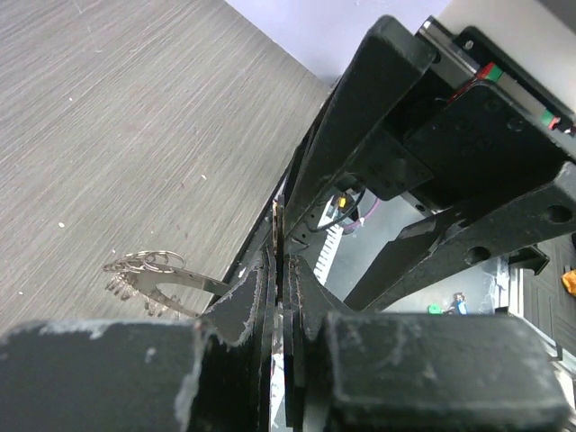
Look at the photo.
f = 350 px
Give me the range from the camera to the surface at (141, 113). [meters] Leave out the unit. 0.492
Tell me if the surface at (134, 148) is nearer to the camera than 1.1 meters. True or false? True
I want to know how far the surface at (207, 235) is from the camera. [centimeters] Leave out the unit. 47.1
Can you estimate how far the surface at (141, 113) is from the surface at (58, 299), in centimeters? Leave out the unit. 26.6
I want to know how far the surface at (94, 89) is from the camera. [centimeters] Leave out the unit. 47.2
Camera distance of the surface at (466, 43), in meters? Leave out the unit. 0.116
